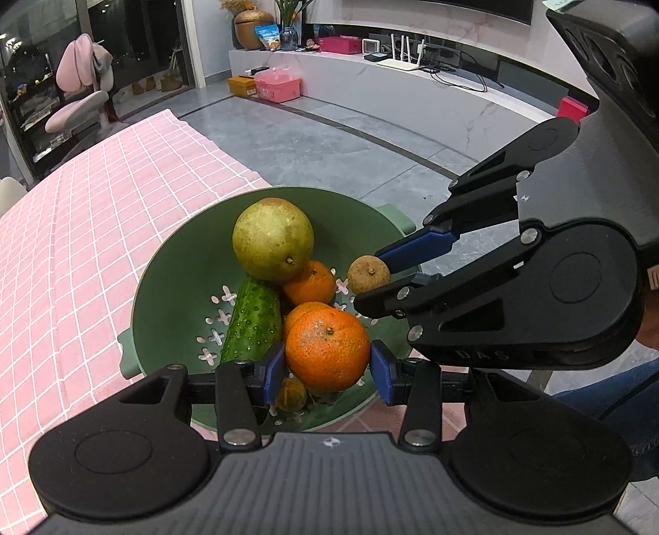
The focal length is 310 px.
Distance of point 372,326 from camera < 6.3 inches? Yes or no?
no
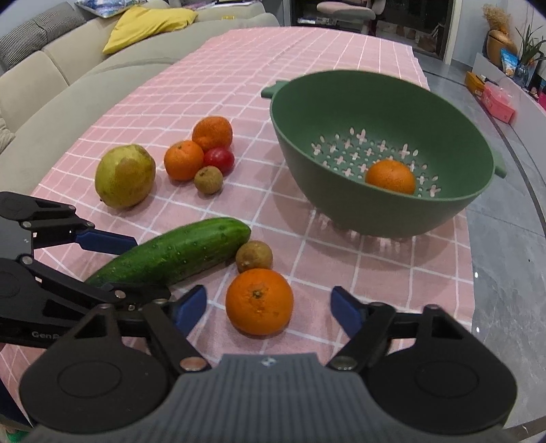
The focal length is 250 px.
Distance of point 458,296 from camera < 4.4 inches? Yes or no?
no
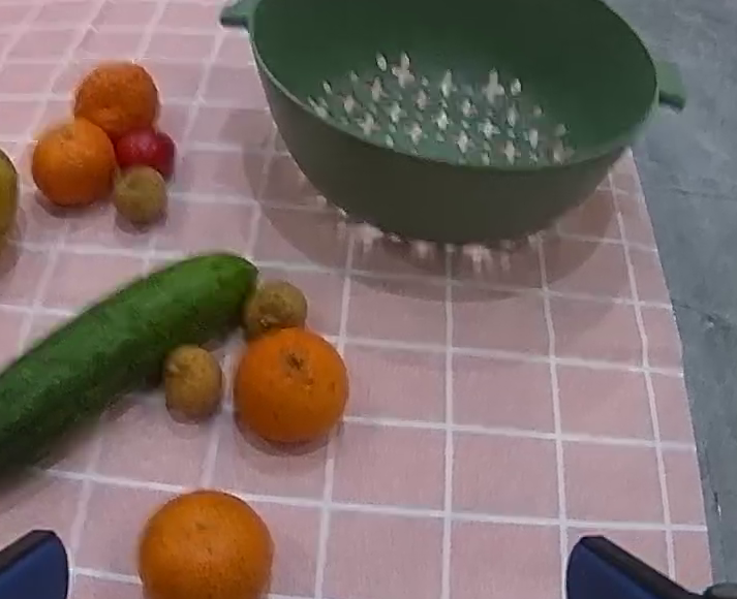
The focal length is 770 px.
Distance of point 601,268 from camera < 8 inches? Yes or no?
no
